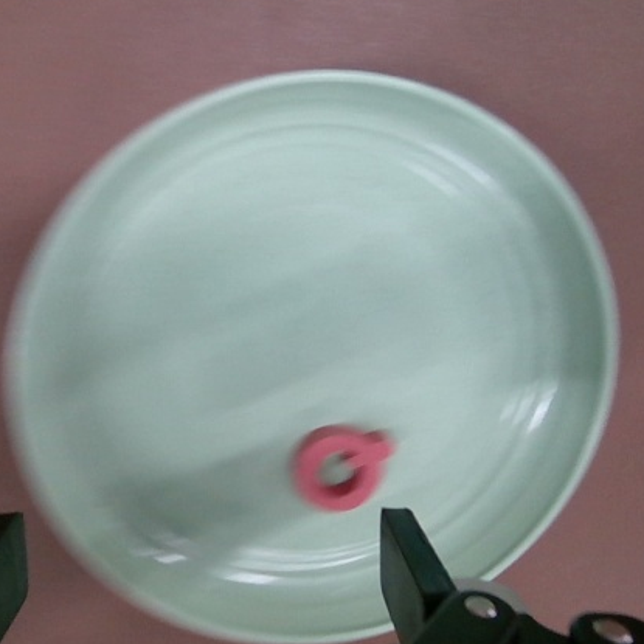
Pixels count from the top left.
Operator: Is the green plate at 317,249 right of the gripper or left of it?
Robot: I'm going with right.
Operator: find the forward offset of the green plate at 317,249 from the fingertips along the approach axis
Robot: 5.1 centimeters more.
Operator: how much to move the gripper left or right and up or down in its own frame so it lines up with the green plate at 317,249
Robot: Move 3.7 centimeters to the right and 7.2 centimeters up.
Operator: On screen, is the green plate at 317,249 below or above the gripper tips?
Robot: In the photo, the green plate at 317,249 is above the gripper tips.
